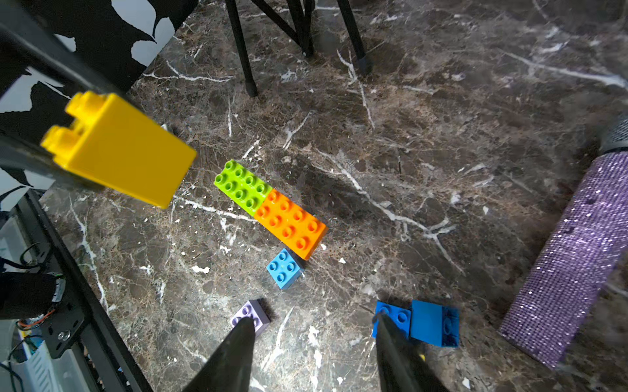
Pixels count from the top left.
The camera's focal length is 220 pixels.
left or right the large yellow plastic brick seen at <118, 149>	Left
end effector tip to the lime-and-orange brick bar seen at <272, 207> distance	12.0 centimeters
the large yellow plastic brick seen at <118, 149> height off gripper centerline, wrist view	Up 6.5 centimeters
